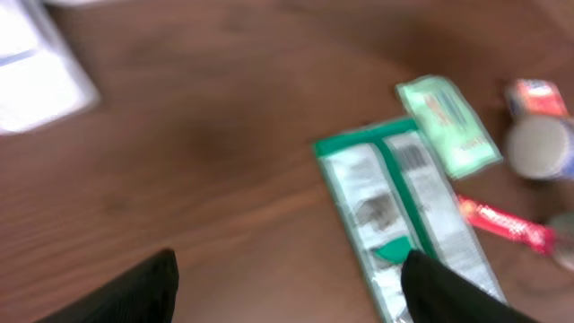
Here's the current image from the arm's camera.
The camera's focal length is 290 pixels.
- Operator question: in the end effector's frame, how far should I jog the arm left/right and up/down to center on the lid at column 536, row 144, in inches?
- 11.7 in to the right and 2.4 in down.
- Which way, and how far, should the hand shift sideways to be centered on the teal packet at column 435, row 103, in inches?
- 7.1 in to the right.
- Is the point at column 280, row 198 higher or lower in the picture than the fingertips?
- Higher.
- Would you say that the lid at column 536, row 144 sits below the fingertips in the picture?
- No.
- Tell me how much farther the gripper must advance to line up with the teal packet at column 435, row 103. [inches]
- Approx. 11.2 in.
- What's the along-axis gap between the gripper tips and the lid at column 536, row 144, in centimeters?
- Approx. 25.0 cm.
